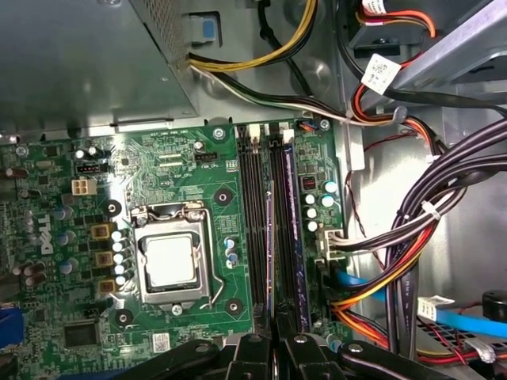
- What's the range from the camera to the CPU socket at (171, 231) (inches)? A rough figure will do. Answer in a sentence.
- The depth of the CPU socket at (171, 231) is 8 inches.
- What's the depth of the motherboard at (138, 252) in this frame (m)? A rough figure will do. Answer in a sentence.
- From where the picture was taken, the motherboard at (138, 252) is about 0.21 meters away.
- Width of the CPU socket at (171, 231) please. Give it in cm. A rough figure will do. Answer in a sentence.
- The CPU socket at (171, 231) is approximately 5 centimeters in width.
